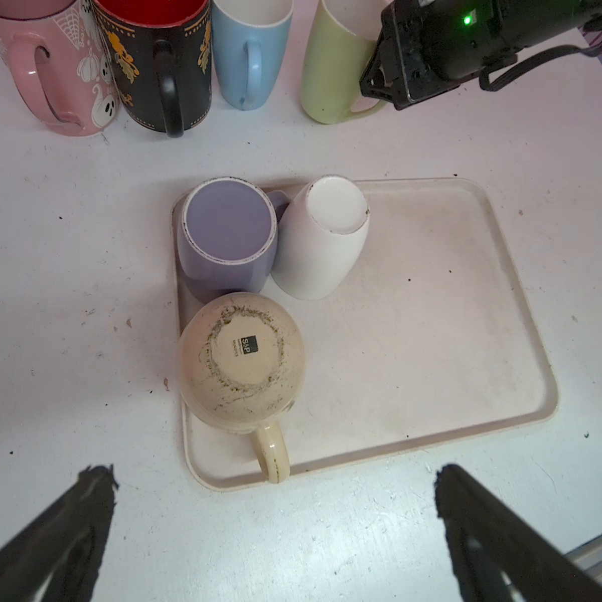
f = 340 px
To get my fingers lined up with the beige tray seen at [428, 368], which way and how far do I move sideways?
Options: 15.9 cm right | 15.9 cm left
Answer:
15.9 cm right
In the gripper frame, how far must I translate up or down so I'm aligned with the red-lined black mug seen at [157, 34]?
Options: 14.5 cm up | 14.5 cm down
Answer:
14.5 cm up
Please give the horizontal and the vertical move that line up the jaws with the pink mug seen at [47, 36].
Options: 17.6 cm left and 13.9 cm up | 17.6 cm left and 13.9 cm down | 17.6 cm right and 13.9 cm up | 17.6 cm right and 13.9 cm down
Answer:
17.6 cm left and 13.9 cm up
How far to the side of the end effector does the green mug seen at [344, 32] lie?
Options: 6.9 cm right | 6.9 cm left
Answer:
6.9 cm right
The purple mug seen at [228, 214] or the cream mug seen at [241, 341] — which is the hand nearer to?
Options: the cream mug | the purple mug
Answer:
the cream mug
how much do we shift the wrist sideways to center the fingers on the red-lined black mug seen at [157, 34]
Options: 9.6 cm left | 9.6 cm right
Answer:
9.6 cm left
So how far away from us is the green mug seen at [344, 32] in this picture?
Options: 31.4 cm | 52.4 cm
Answer:
31.4 cm
